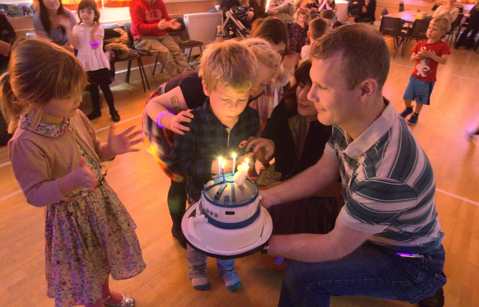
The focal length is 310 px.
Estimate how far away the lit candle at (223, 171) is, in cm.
125.2
